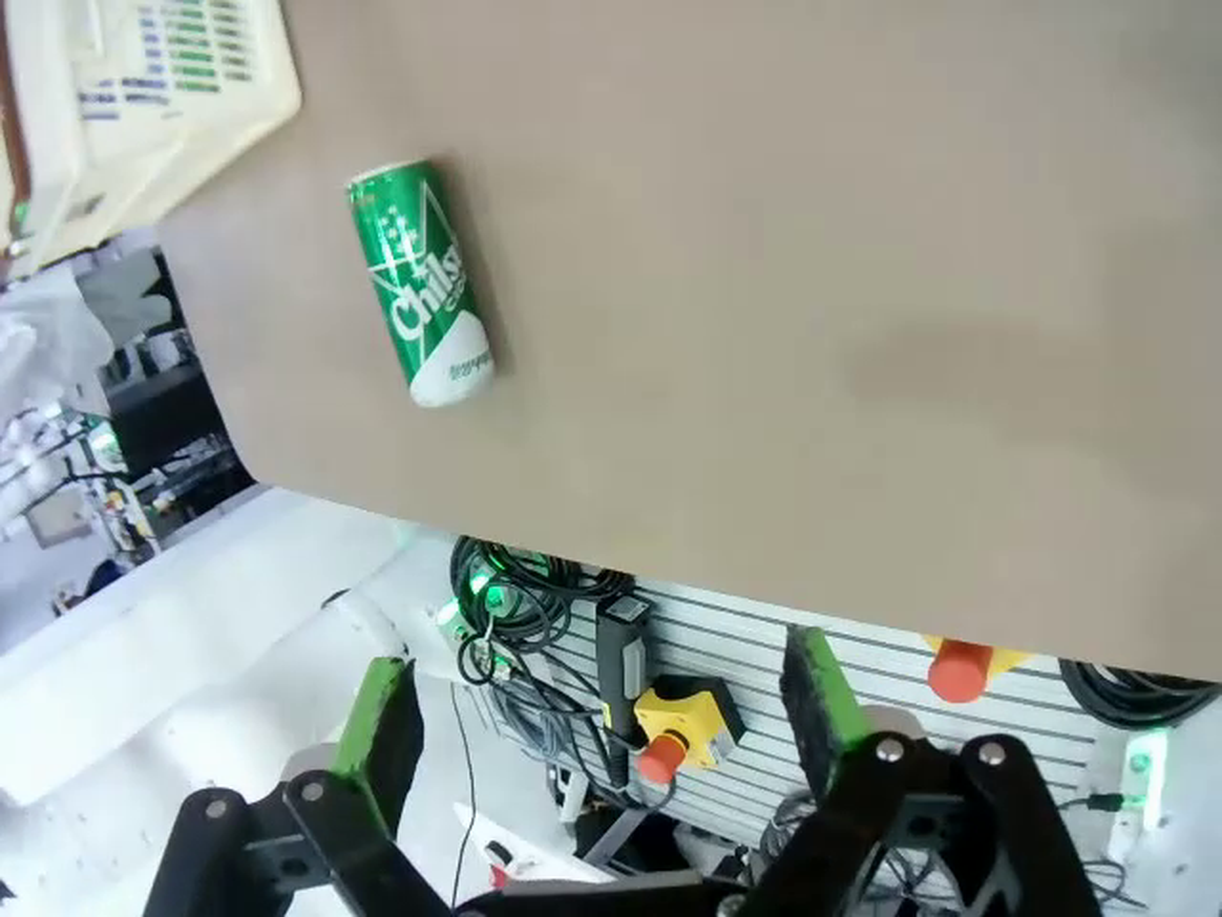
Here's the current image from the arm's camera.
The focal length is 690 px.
Input: To pick up the can at column 421, row 283, how wide is it across?
[a] 11.4 centimeters [b] 5.2 centimeters
Output: [b]
Input: How far is the can at column 421, row 283 from where the picture was taken?
[a] 12.8 centimeters [b] 57.9 centimeters [c] 35.0 centimeters [d] 21.1 centimeters
Output: [c]
